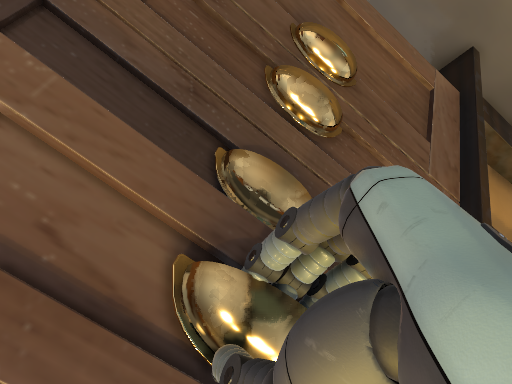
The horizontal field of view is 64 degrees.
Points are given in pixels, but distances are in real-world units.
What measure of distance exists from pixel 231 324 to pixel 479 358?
124 millimetres

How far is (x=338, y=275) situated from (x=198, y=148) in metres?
0.173

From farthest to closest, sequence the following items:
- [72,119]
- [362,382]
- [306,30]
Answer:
1. [306,30]
2. [72,119]
3. [362,382]

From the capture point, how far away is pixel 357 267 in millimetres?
187

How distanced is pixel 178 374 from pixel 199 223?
73 millimetres

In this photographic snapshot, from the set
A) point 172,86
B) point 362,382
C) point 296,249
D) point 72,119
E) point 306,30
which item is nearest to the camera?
point 362,382

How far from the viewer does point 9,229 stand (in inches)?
6.69

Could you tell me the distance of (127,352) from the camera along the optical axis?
0.168 metres

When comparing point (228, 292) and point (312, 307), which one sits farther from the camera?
point (228, 292)

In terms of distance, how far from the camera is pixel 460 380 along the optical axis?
2.73 inches

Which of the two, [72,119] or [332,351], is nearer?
[332,351]

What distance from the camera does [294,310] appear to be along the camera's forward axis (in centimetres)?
18.9

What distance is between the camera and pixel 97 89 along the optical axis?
0.967 ft

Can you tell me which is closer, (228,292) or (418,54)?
(228,292)

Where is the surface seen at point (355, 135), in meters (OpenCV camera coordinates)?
(0.110, -0.062, 0.451)

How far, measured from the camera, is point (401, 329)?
8.5cm

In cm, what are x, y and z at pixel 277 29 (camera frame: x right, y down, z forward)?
(2.4, -17.8, 44.7)

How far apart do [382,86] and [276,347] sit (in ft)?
1.479

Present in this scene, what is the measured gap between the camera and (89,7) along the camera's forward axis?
12.30 inches

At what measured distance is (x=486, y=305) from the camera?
2.90 inches

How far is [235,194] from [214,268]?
0.422 ft

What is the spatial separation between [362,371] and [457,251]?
3.4cm

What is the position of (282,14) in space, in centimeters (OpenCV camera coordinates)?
(3.0, -20.3, 46.7)
